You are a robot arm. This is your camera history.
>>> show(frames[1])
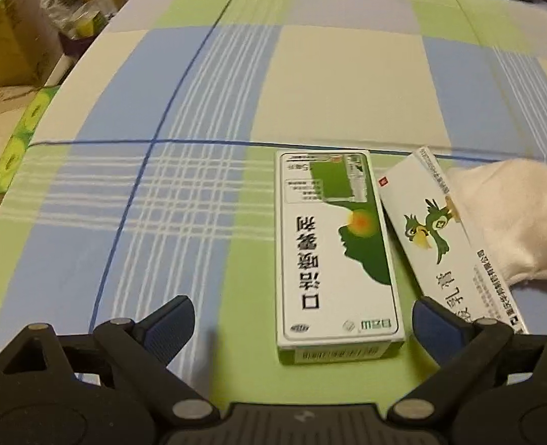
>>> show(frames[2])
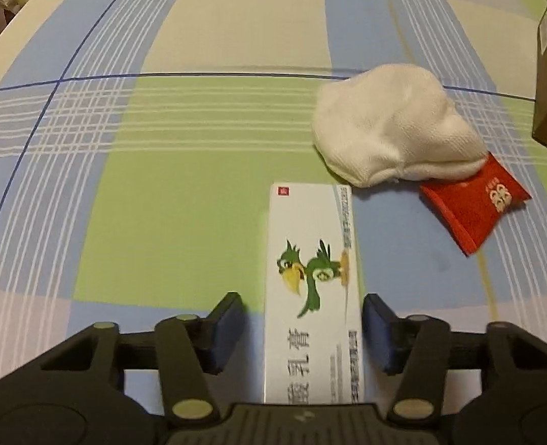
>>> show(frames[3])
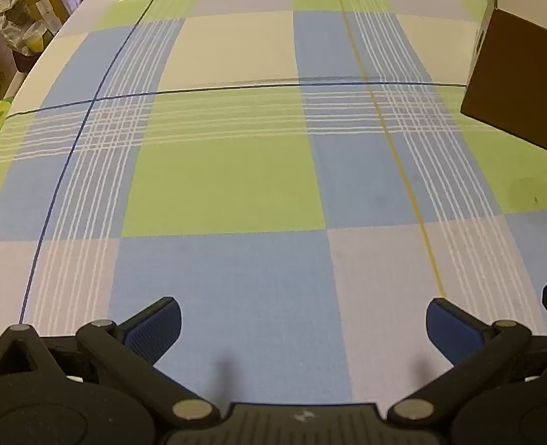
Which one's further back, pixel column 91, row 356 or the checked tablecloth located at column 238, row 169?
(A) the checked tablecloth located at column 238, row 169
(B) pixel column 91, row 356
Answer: A
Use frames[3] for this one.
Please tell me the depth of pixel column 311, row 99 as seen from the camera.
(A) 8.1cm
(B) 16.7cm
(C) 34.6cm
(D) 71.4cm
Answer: C
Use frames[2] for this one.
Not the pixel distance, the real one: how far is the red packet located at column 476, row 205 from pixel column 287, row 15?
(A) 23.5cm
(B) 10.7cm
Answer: A
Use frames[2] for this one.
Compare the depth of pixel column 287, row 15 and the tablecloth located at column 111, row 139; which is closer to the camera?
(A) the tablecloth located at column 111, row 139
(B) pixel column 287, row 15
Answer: A
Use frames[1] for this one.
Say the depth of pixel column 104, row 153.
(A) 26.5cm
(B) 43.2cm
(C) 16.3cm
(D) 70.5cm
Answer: A
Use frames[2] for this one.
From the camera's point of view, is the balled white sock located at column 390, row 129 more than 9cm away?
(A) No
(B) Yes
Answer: B
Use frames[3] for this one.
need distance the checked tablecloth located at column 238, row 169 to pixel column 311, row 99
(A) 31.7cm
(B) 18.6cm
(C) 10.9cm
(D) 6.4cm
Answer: C
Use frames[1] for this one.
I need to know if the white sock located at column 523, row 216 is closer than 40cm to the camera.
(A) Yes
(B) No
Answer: A
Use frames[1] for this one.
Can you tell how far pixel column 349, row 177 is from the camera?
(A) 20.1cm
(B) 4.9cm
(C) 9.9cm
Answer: A
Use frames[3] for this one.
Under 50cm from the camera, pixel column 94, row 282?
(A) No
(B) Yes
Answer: B
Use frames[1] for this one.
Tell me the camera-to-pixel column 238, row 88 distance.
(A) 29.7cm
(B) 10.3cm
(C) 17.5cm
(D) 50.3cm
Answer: A
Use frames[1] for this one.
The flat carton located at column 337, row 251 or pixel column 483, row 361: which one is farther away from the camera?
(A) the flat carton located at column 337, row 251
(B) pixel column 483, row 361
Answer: A
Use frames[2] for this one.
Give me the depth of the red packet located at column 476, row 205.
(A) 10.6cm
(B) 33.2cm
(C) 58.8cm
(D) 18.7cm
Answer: D
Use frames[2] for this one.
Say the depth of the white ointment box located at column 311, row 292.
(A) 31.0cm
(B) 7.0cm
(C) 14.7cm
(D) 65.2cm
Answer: C
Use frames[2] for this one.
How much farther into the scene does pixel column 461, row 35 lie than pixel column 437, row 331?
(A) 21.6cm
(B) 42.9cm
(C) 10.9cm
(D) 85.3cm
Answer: A
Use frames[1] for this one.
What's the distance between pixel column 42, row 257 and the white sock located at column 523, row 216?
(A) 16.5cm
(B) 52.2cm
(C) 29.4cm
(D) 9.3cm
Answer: C
